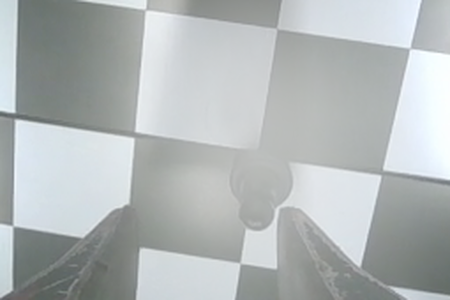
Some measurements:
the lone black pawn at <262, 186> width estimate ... 1.4 centimetres
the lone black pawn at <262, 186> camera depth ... 16.6 centimetres
